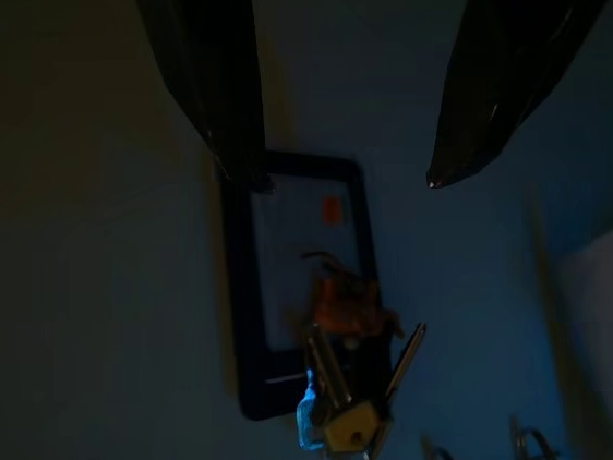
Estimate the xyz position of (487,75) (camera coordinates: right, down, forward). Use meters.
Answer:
(0.030, -0.026, 0.073)

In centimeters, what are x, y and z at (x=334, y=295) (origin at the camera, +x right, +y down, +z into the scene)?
(1.0, 2.3, 15.1)

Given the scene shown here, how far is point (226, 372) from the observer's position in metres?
0.14

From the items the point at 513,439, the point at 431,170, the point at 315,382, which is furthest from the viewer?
the point at 513,439

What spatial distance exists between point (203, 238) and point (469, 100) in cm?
9.8

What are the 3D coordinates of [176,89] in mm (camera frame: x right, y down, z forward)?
(-22, -24, 74)

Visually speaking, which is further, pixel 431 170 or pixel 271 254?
pixel 271 254

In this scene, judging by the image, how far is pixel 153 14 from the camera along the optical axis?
2.57 inches

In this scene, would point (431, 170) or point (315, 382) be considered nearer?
point (431, 170)

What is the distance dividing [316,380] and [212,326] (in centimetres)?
3.9

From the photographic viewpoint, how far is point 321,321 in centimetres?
14.5

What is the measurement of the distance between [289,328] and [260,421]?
0.03m

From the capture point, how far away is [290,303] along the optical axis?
0.498 feet

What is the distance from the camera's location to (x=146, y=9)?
66mm

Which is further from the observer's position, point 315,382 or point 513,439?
point 513,439

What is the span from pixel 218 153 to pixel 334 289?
0.268ft

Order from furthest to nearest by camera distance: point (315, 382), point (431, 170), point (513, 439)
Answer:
point (513, 439) → point (315, 382) → point (431, 170)

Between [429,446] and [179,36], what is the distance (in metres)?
0.16

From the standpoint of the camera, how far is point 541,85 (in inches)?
2.69

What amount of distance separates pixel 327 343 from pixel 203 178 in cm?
7.1

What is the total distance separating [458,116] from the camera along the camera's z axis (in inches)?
3.39

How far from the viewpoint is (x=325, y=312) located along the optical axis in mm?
146

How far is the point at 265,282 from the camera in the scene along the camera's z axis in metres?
0.15
